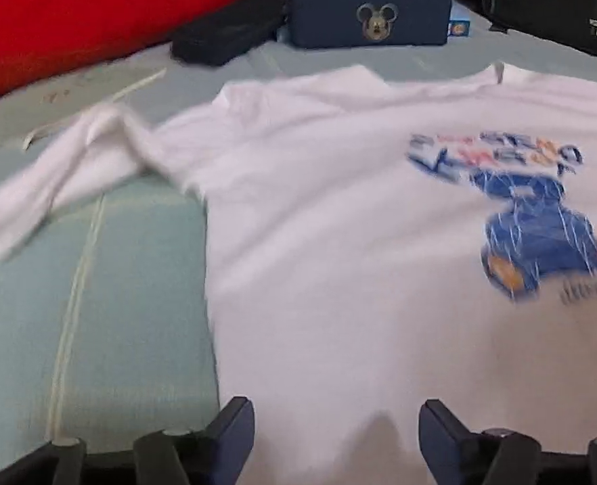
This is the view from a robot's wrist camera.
1. how much behind the spot at (x=377, y=412) is the spot at (x=501, y=88)
[1] 0.356 meters
[2] 0.238 meters
[2] 0.238 meters
2. Tell me the distance from the viewpoint to the spot at (x=352, y=192).
[1] 0.145 meters
[2] 0.306 meters
[3] 0.646 meters
[4] 0.068 meters
[2] 0.306 meters
3. Does the spot at (x=526, y=356) sit beyond the 0.3 meters mark from the camera?
[1] Yes
[2] No
[2] No
4. The spot at (x=457, y=347) closer than the spot at (x=512, y=134)?
[1] No
[2] Yes
[2] Yes
5. How far is the spot at (x=526, y=356) from the spot at (x=90, y=406)?
[1] 0.083 meters
[2] 0.200 meters
[3] 0.311 meters
[4] 0.129 meters
[2] 0.200 meters
